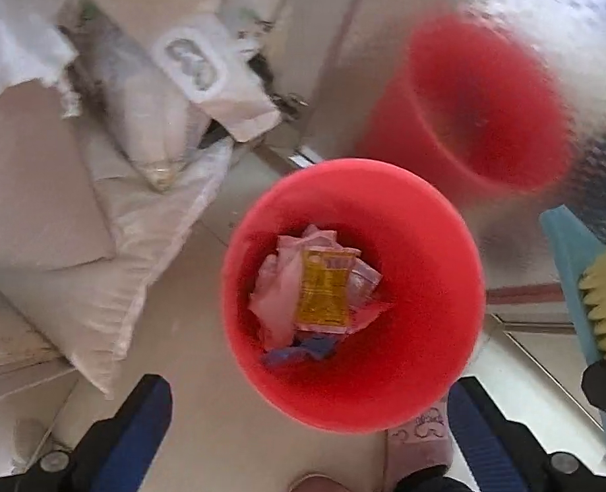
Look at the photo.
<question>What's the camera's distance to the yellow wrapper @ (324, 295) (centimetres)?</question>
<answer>46.6 cm</answer>
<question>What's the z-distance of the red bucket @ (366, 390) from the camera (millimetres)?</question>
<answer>384 mm</answer>
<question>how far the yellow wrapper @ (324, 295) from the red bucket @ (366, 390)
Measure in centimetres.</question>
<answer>12.6 cm</answer>
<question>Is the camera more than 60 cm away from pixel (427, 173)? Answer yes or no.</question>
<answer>no</answer>
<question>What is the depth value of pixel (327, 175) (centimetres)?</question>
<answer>32.2 cm</answer>
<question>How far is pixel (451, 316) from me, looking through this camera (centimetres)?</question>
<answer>35.8 cm</answer>
